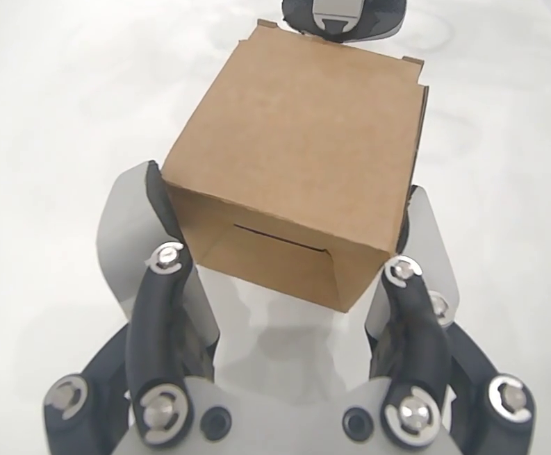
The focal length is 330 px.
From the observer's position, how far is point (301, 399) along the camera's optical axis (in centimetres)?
15.3

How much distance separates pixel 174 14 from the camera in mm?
277

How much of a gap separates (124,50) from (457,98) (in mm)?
267

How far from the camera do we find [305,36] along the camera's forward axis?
0.481ft

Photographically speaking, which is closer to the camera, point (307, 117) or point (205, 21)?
point (307, 117)

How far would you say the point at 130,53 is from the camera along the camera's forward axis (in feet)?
0.833

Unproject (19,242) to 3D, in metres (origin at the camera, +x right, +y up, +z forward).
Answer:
(-0.140, -0.008, 0.185)

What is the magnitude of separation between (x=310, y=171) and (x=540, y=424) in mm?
157

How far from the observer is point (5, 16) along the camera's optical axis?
10.88 inches

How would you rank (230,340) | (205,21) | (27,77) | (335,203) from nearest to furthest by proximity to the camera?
(335,203), (230,340), (27,77), (205,21)

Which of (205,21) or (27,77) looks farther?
(205,21)

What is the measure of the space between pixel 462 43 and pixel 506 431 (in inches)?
12.25

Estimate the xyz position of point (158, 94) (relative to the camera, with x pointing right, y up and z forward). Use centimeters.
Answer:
(-8.5, 9.7, 23.5)

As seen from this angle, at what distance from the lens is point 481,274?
0.581 ft

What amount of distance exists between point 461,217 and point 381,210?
0.120 metres

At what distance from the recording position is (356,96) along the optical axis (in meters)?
0.124

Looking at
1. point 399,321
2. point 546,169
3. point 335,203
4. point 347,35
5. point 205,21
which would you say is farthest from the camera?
point 205,21

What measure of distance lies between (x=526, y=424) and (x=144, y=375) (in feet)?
0.252

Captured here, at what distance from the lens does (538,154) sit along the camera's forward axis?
21.4 cm

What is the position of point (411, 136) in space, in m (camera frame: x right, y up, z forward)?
(0.049, 0.032, 0.114)

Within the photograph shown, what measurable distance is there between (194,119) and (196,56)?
0.170 meters

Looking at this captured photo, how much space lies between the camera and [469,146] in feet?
0.709

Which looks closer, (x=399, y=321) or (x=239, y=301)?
(x=399, y=321)
